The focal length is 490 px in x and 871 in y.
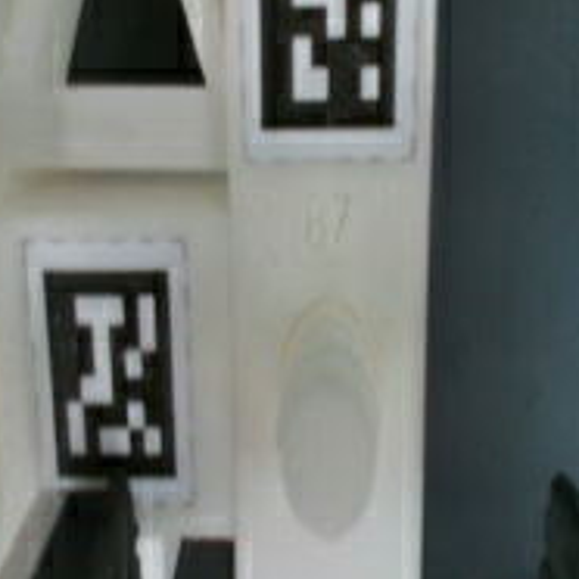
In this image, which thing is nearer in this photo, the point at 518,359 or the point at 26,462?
the point at 26,462

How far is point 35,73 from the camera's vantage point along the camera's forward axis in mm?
82

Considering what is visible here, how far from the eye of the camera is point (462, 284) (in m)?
0.176

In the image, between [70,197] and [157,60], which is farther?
[157,60]

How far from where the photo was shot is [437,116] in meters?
0.168

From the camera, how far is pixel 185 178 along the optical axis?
0.267 feet

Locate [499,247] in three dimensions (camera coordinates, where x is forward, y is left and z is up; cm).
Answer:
(17.3, -7.5, 0.8)

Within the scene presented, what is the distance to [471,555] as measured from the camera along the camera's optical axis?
19.0 centimetres

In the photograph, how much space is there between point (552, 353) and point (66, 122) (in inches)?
6.52

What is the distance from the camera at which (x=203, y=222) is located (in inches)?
3.01

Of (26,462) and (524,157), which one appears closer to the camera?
(26,462)

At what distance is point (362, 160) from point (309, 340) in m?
0.017

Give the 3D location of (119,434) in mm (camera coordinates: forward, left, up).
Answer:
(81, 27, -13)

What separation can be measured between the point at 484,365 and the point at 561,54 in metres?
0.066

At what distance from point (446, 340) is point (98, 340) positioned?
5.24 inches

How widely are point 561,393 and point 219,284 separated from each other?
0.152m

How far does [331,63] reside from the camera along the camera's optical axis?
71mm

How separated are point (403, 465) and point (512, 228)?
116 millimetres

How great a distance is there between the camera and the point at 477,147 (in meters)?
0.168

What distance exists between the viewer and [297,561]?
8.0 cm

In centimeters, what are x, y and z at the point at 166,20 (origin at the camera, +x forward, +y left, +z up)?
(16.8, 4.2, 5.2)
